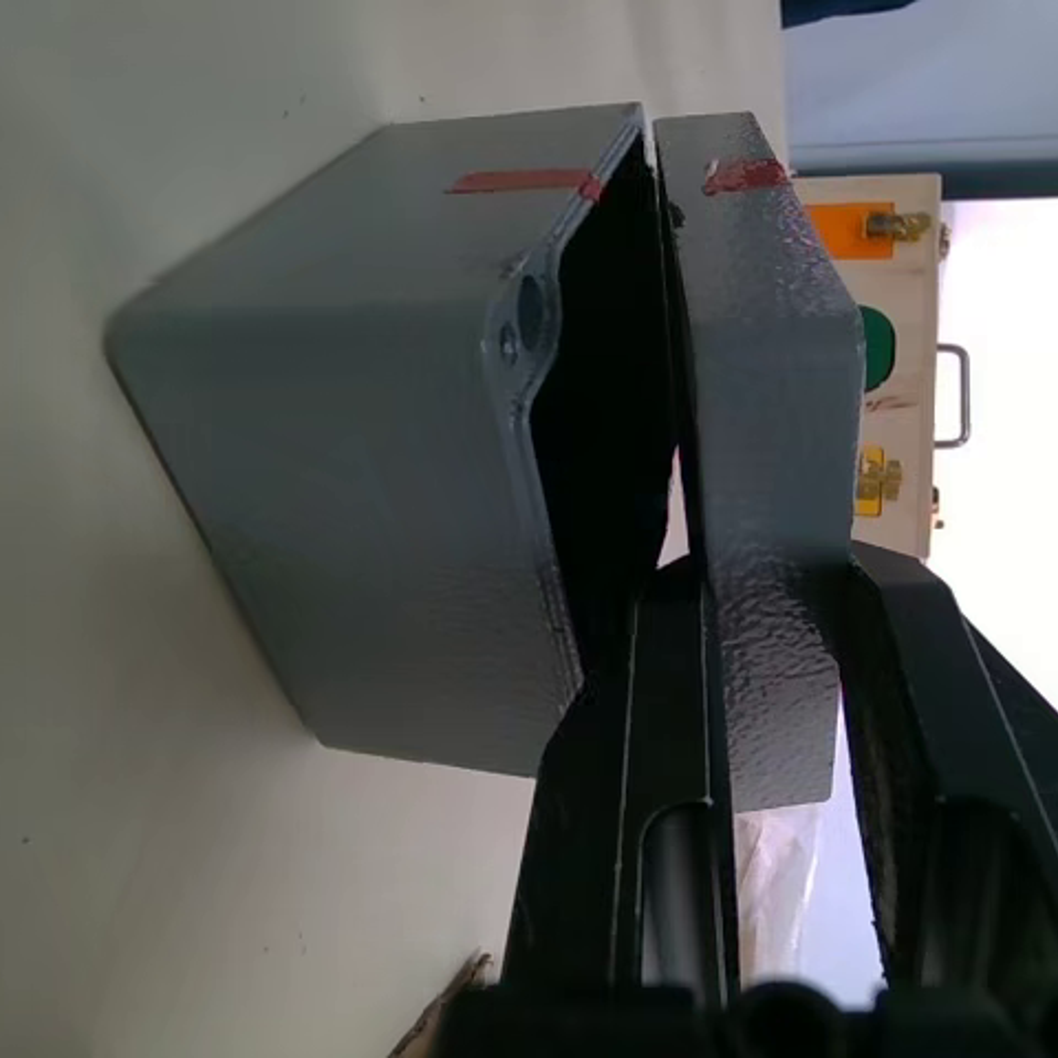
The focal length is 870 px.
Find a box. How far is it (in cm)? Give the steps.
Position in the image: (371, 441)
Edge pixels: (140, 415), (854, 468)
Span in the image = sqrt((854 - 140)^2 + (468 - 415)^2) = 716 px
Real span ≈ 7.1 cm
Depth = focal length * real span / span in the image = 870 * 7.1 / 716 = 8.6 cm
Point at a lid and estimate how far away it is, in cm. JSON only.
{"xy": [765, 395], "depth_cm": 8.3}
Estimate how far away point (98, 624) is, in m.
0.08
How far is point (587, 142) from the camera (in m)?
0.12
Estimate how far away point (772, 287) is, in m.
0.09
